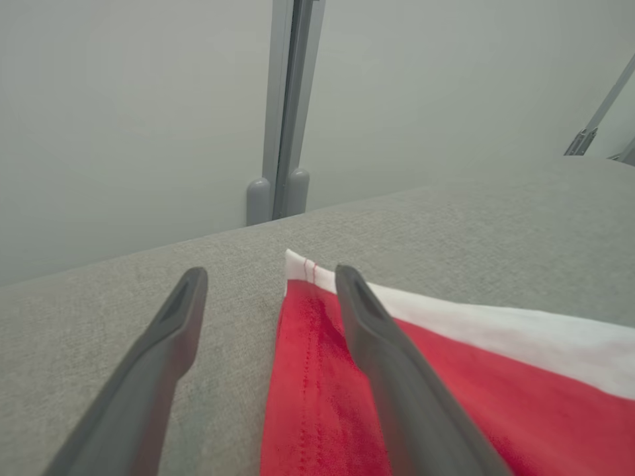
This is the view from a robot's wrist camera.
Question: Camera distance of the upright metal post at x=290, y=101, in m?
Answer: around 0.468 meters

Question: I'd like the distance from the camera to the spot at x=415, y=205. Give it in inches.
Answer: around 10.2 inches

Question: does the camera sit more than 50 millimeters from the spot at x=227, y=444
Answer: yes

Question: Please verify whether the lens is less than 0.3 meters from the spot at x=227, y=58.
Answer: no

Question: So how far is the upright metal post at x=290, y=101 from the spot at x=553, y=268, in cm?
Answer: around 38.0 centimeters

